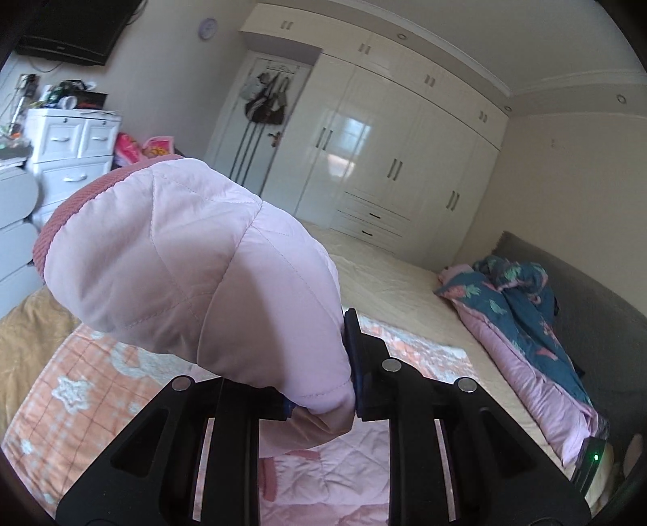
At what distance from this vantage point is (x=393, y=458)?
44mm

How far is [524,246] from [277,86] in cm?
316.5

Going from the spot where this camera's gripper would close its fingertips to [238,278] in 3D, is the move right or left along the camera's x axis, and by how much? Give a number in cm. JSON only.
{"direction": "left", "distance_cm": 2.6}

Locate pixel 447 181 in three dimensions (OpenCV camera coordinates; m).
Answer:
(1.403, -0.868, 2.491)

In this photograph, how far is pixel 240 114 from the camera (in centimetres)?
266.3

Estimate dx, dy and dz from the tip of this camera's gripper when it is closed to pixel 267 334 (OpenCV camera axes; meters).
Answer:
(-0.016, -0.012, -0.060)

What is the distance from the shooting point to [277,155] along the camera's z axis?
7.814 feet

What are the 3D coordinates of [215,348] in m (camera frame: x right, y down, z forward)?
(-0.032, 0.027, 0.066)

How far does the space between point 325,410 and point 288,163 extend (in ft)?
8.460

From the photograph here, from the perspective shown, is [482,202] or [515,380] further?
[482,202]

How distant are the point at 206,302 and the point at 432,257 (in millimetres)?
3040

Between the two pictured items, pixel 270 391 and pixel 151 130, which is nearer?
pixel 270 391

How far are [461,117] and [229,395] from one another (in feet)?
10.358

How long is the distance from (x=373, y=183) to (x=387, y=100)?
0.936m

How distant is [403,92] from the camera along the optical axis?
2136 mm

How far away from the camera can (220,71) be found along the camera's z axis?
2051mm

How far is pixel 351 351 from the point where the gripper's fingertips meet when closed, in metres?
0.050

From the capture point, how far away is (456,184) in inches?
98.45

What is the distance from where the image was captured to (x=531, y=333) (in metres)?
0.825

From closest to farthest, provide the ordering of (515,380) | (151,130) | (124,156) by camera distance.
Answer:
(515,380) < (124,156) < (151,130)

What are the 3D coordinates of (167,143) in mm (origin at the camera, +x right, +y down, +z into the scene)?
(-1329, -980, 1658)

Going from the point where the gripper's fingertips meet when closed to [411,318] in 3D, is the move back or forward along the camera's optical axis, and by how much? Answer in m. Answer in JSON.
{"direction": "forward", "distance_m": 0.780}

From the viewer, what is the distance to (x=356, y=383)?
7.3cm

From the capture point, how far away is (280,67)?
243.2 cm

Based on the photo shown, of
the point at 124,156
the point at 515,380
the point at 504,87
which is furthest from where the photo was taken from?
the point at 504,87

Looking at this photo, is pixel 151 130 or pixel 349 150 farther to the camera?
pixel 349 150

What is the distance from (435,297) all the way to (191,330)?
1.424 metres
